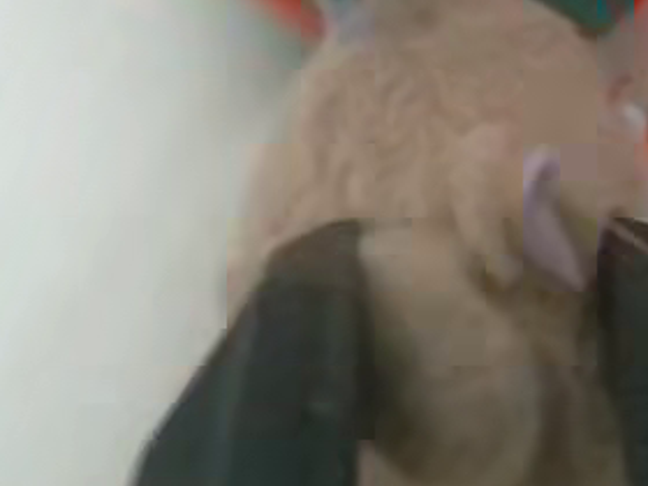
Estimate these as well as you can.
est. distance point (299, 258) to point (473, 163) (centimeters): 2
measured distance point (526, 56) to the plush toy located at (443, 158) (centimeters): 2
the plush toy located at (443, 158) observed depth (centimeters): 9
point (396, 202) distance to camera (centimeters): 9
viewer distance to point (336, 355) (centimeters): 7
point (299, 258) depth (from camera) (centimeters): 8
